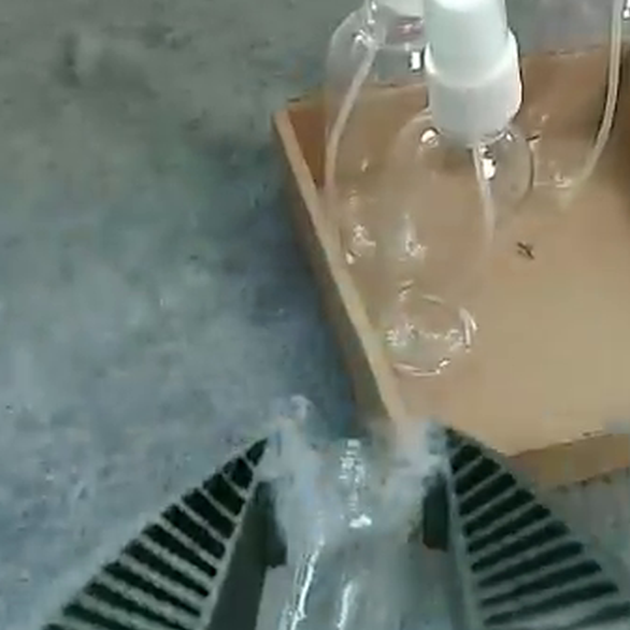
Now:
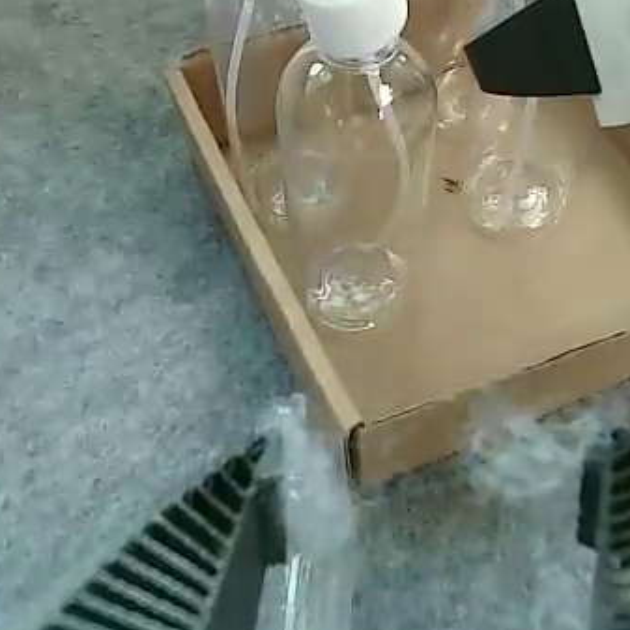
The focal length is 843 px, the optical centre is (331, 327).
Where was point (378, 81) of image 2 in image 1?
[483, 156]
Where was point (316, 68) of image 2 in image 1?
[428, 135]
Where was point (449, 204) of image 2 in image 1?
[520, 268]
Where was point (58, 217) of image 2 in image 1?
[154, 229]
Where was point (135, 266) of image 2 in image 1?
[221, 285]
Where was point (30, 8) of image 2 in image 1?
[145, 30]
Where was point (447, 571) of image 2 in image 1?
hidden
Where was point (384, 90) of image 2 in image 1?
[487, 164]
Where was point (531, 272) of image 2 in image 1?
[592, 338]
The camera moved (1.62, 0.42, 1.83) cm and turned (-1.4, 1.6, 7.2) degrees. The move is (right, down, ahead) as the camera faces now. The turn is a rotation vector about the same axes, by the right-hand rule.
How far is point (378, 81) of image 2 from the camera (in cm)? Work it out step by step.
Same point in image 1: (483, 156)
Lens distortion: small
Corrected for the turn = (483, 156) rotated by (1.4, -1.6, -7.2) degrees = (436, 119)
Parallax in x = 436 − 378 = 58 px
Pixels from centre = 436 − 331 = 105 px
Depth = (focal length × move right − pixels from centre × move ahead) / parallax = (843 × 1.62 − 105 × 1.83) / 58 = (1365.66 − 192.15) / 58 = 1173.51 / 58 = 20.2 cm
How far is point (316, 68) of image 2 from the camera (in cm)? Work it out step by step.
Same point in image 1: (428, 135)
Lens distortion: small
Corrected for the turn = (428, 135) rotated by (1.4, -1.6, -7.2) degrees = (379, 105)
Parallax in x = 379 − 316 = 63 px
Pixels from centre = 379 − 331 = 48 px
Depth = (focal length × move right − pixels from centre × move ahead) / parallax = (843 × 1.62 − 48 × 1.83) / 63 = (1365.66 − 87.84) / 63 = 1277.82 / 63 = 20.3 cm
